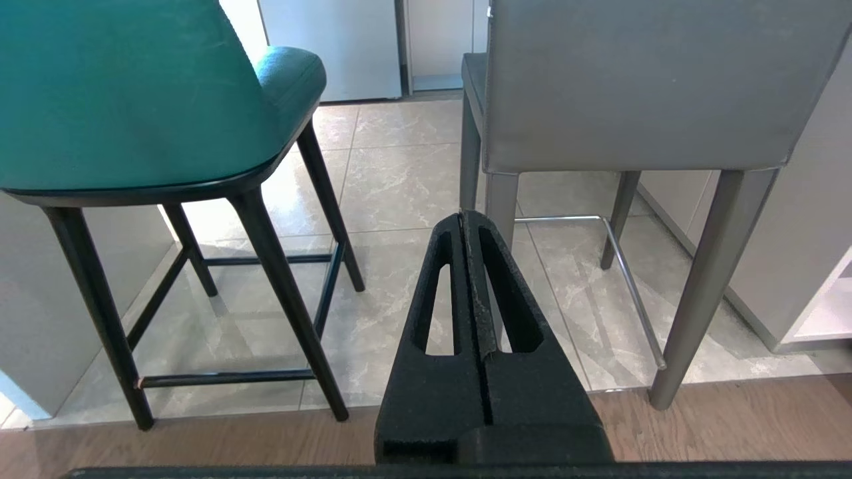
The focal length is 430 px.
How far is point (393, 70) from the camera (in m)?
2.26
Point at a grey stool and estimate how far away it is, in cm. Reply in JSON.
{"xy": [639, 80], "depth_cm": 49.3}
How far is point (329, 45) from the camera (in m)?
2.17
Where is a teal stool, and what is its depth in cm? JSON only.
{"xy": [132, 94], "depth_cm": 44.9}
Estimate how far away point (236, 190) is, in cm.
58.0
